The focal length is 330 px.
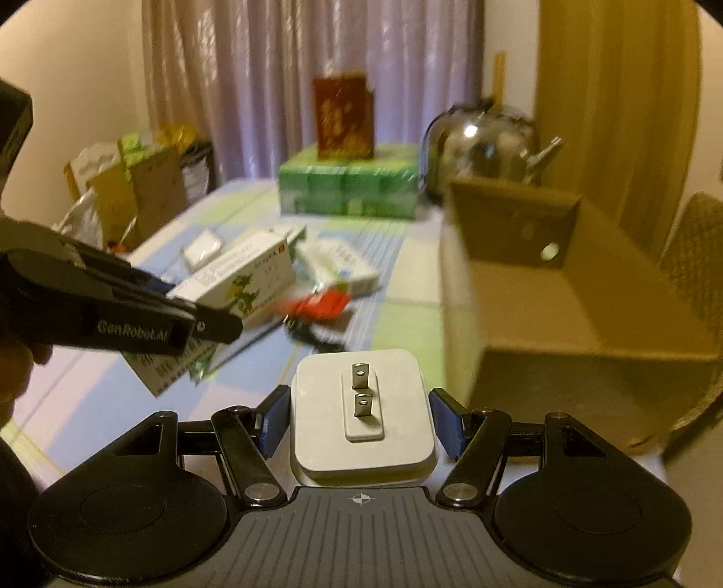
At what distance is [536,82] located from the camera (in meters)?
0.543

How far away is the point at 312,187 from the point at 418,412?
0.553 m

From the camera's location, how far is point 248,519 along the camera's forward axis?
0.047 meters

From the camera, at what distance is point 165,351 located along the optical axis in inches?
4.79

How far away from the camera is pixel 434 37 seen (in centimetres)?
109.7

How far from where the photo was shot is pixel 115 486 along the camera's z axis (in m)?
0.046

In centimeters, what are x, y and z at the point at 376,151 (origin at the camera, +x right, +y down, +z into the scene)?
(3.4, -34.5, 66.7)

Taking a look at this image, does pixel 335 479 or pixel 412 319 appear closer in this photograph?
pixel 335 479

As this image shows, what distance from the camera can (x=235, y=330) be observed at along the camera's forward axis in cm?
19.0

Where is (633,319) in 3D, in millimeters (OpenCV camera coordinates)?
(292, 7, 274)

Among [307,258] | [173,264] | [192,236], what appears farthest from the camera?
[192,236]

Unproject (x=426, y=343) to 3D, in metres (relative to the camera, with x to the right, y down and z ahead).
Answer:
(0.072, 0.033, 0.359)

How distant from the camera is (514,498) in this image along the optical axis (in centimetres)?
5.0

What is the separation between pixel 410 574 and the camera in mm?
37

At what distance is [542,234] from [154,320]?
494mm

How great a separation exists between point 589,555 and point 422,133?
1.647 metres

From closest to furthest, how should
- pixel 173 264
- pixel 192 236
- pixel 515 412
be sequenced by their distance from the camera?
pixel 515 412 → pixel 173 264 → pixel 192 236

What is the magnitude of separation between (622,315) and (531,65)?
0.647 metres

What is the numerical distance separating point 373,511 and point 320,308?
0.326 m

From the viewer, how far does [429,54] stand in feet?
3.790

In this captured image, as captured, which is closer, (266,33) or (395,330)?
(395,330)

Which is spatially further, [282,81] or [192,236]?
[282,81]

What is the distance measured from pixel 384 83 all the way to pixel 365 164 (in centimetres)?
105.3
